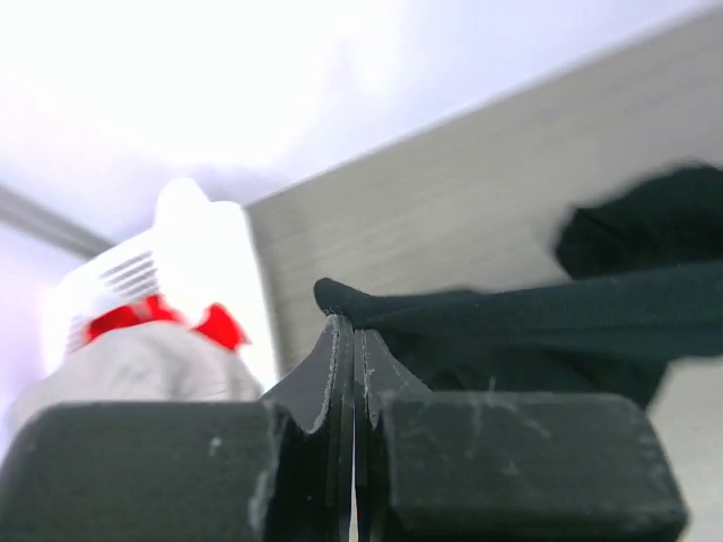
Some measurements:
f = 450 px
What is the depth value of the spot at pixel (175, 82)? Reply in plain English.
43 cm.

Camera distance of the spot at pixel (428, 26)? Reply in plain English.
Its depth is about 44 cm.

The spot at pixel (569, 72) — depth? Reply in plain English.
It's 53 cm away.

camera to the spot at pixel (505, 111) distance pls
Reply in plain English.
Around 54 cm.

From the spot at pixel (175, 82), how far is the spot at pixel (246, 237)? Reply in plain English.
Around 16 cm.

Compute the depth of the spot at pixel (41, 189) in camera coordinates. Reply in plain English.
50 cm, roughly.

